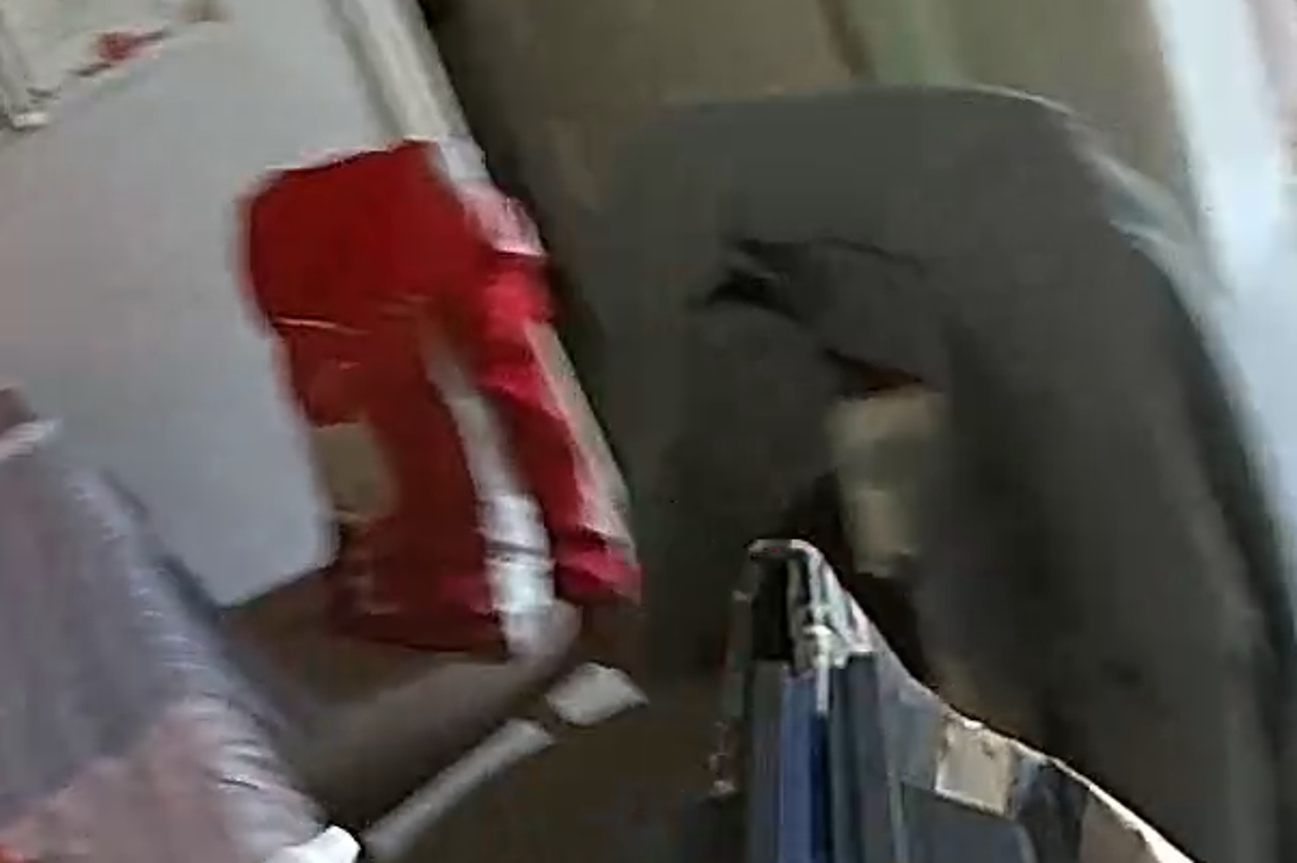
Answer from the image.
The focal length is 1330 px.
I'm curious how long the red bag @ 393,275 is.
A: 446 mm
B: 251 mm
A: 446 mm
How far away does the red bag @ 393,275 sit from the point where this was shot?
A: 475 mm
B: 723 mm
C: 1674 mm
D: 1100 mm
D: 1100 mm
